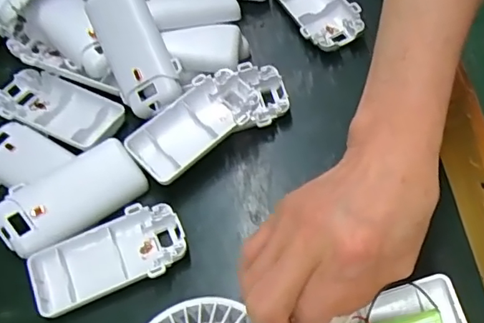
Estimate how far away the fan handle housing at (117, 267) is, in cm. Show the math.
Opposite edges: (30, 285), (182, 225)
Actual size ≈ 10.5 cm
Apparent size = √((182 − 30)² + (285 − 225)²) = 163 px
Focal length ≈ 500 px
Depth = focal length × actual size ÷ apparent size = 500 × 10.5 ÷ 163 = 32.2 cm
